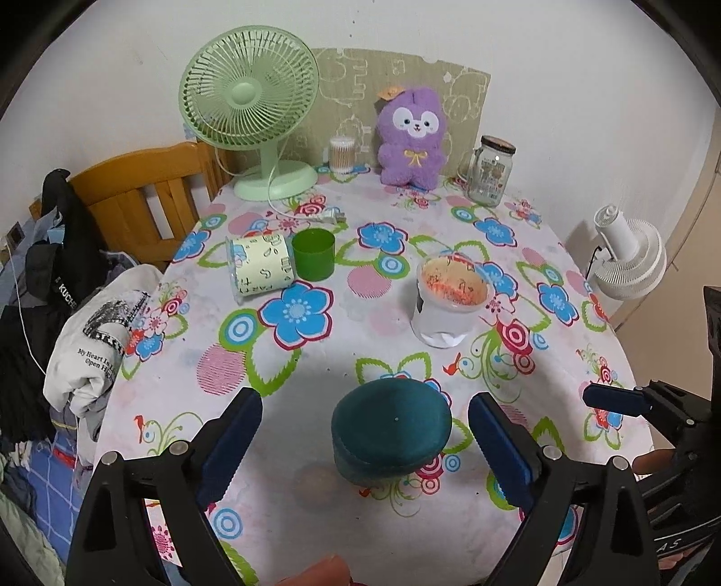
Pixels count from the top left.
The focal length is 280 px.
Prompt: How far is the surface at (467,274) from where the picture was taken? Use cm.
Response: 27.3 cm

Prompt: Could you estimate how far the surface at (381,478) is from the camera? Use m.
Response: 0.128 m

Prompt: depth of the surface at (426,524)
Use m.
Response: 0.175 m

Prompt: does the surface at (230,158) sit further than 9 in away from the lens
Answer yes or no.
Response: yes

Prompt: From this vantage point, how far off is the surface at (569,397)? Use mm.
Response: 248 mm

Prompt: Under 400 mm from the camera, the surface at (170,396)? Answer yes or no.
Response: yes

